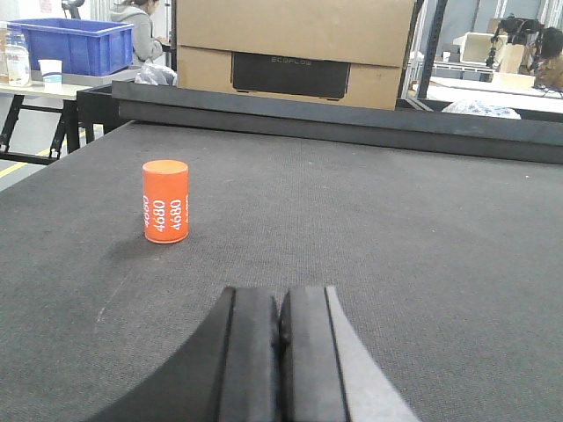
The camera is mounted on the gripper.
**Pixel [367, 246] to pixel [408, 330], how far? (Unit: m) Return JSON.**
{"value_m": 0.143}

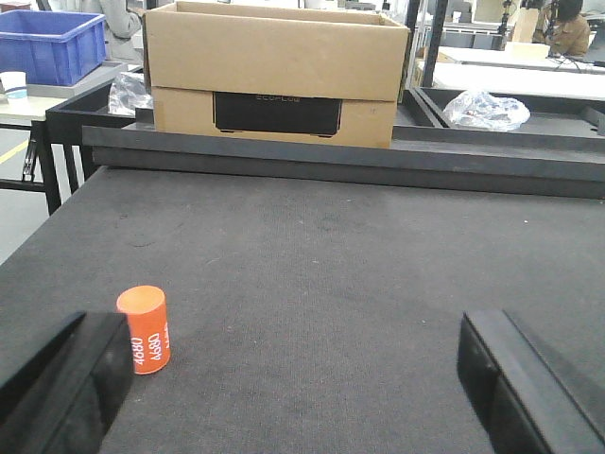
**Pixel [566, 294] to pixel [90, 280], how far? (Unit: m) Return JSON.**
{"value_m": 0.648}

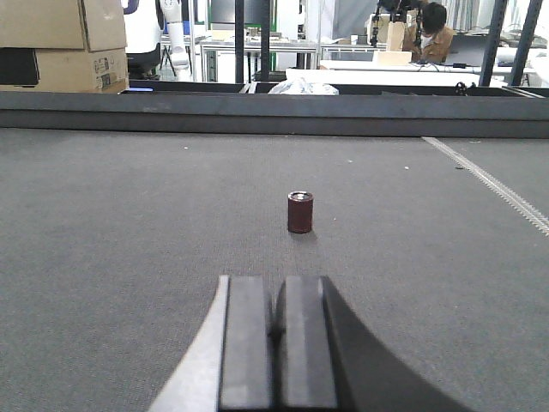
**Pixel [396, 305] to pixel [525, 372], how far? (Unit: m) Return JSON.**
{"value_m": 0.105}

